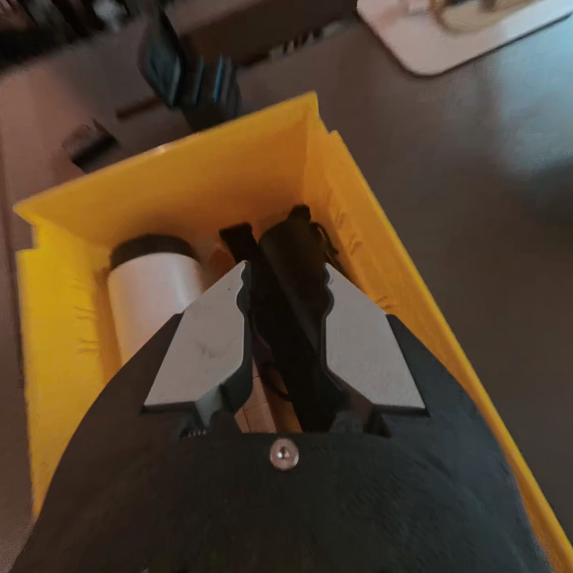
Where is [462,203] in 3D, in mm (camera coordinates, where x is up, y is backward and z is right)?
(83, -241, 176)

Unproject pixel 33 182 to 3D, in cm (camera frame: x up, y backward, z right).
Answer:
(12.7, -29.2, -30.8)

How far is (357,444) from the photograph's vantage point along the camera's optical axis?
0.169 feet

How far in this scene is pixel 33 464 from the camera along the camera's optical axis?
4.58 inches

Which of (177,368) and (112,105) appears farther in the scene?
(112,105)

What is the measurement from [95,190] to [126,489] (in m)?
0.185

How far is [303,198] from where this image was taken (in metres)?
0.235

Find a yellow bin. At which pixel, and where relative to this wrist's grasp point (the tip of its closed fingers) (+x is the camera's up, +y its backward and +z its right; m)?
[186, 192], offset (0.060, -0.038, -0.079)

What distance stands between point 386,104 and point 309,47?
0.133 m

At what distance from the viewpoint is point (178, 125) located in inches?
11.63

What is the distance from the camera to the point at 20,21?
1.509m

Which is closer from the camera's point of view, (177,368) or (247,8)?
(177,368)

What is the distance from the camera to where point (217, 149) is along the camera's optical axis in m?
0.169

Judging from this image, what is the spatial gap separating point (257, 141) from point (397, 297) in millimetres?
144

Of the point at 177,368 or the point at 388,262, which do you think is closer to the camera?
the point at 177,368

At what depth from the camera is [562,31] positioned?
0.281 meters

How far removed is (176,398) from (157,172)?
0.534ft

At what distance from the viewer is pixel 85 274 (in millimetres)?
184
